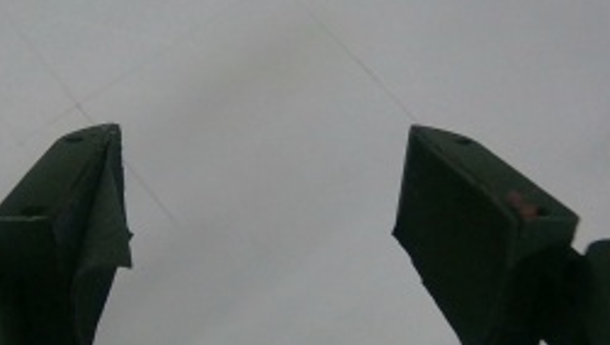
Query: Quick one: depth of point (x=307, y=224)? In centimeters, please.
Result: 23.0 centimeters
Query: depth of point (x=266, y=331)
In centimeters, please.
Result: 21.0 centimeters
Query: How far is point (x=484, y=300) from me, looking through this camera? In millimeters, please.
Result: 81 millimeters
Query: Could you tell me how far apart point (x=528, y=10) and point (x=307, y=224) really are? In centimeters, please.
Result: 17.3 centimeters
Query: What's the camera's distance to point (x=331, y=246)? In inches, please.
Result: 9.0 inches
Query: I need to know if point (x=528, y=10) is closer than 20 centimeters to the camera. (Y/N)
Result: N
